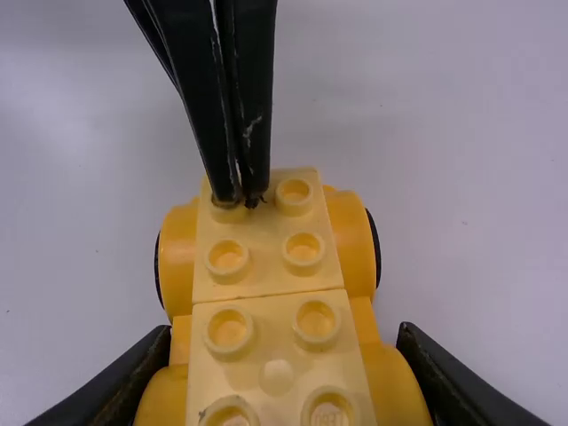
Question: To get my fingers lined up with the block at pixel (277,359), which way and how far do I move sideways? Give it in centimeters.
Answer: left: 0.2 centimeters

Question: depth from camera for the block at pixel (277,359)
Give it in centimeters.
Answer: about 6.5 centimeters

